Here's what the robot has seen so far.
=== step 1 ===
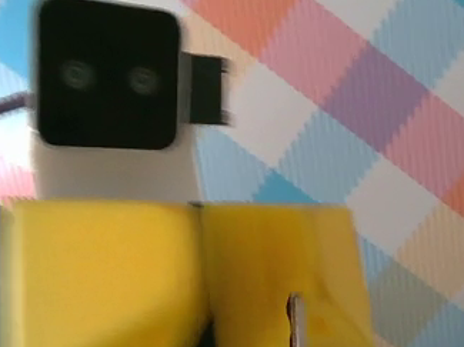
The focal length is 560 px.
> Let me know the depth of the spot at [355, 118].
62.8 centimetres
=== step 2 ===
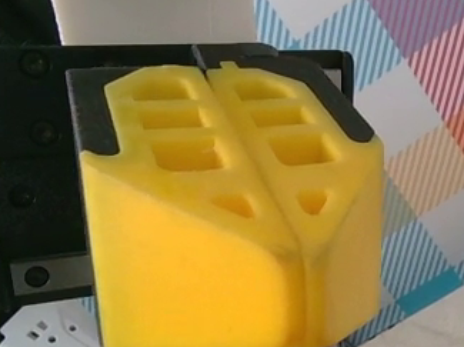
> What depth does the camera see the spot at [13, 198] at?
14.2 centimetres
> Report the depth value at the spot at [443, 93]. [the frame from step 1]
61.0 centimetres
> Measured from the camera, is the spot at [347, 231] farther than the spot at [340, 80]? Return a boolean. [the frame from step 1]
false
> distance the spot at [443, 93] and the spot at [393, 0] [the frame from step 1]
11.4 centimetres
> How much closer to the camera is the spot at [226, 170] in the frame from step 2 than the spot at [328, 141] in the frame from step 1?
55.0 centimetres
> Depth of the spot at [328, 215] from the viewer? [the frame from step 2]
7.8 centimetres
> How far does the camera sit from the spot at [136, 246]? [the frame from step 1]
8.7 centimetres
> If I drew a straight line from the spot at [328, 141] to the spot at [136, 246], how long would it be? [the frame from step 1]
56.5 centimetres
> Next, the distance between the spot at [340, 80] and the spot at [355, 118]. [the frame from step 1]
4.6 centimetres
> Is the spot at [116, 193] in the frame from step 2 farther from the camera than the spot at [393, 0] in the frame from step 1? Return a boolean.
false
